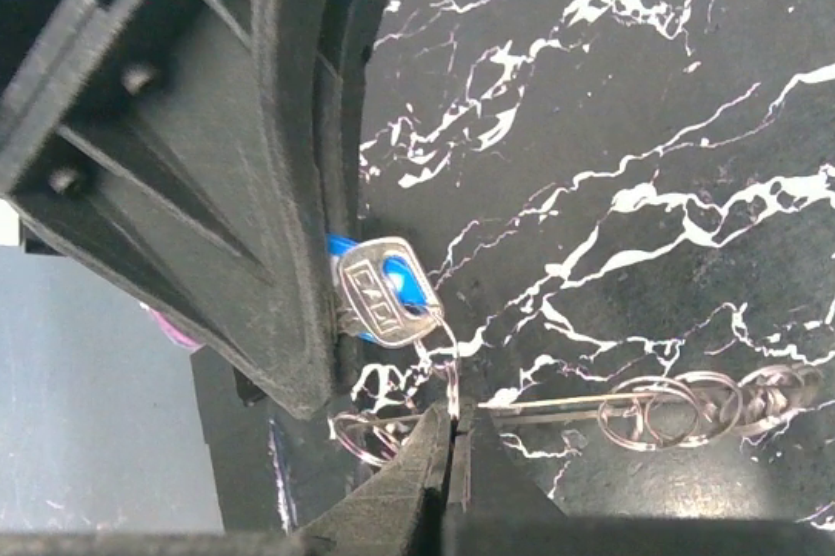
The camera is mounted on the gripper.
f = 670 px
**Quick check: width of the key? Use a full sentence.**
The real-world width of the key is close to 22 mm.

**Estimate the camera's range to the key. Use a full sentence.**
From where the picture was taken, the key is about 150 mm away.

